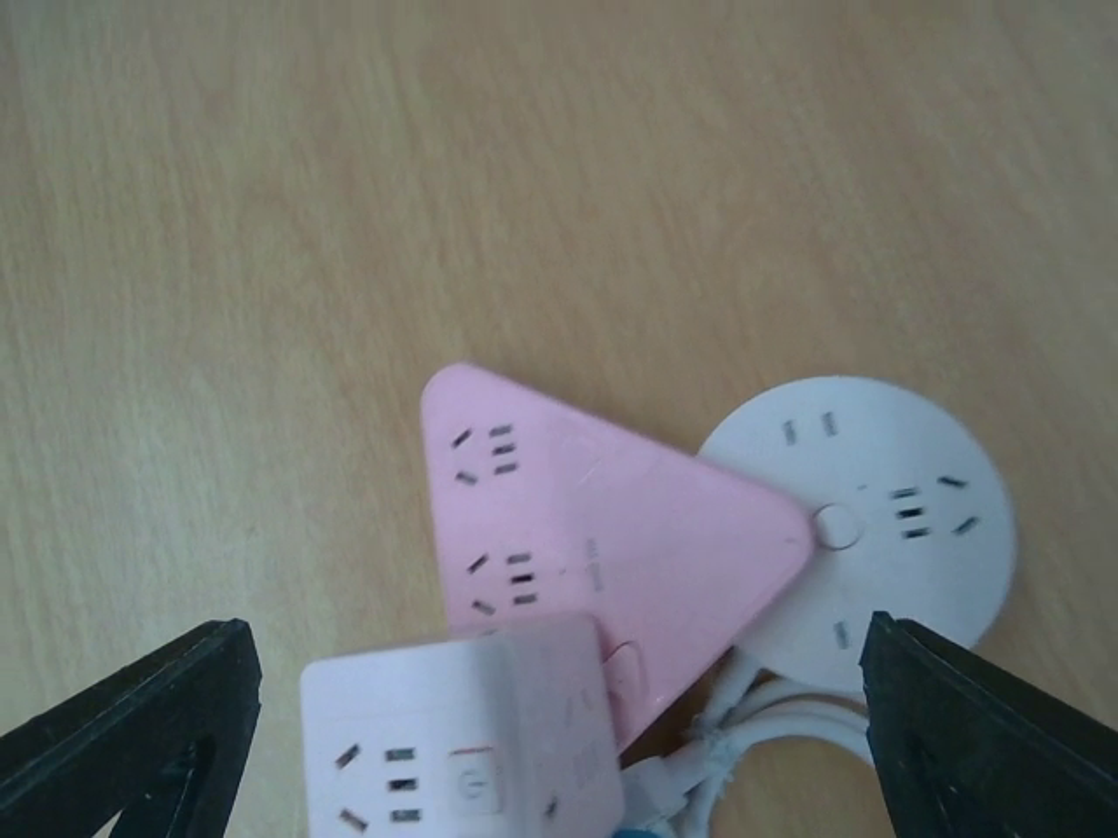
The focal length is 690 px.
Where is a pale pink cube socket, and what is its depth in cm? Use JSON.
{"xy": [463, 753], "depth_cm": 14.7}
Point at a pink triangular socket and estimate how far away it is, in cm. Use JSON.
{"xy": [594, 533], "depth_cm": 20.9}
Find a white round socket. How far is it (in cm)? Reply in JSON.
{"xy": [874, 514], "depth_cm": 21.6}
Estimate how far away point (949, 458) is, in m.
0.22
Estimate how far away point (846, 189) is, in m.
0.30
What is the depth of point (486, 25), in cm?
31.6
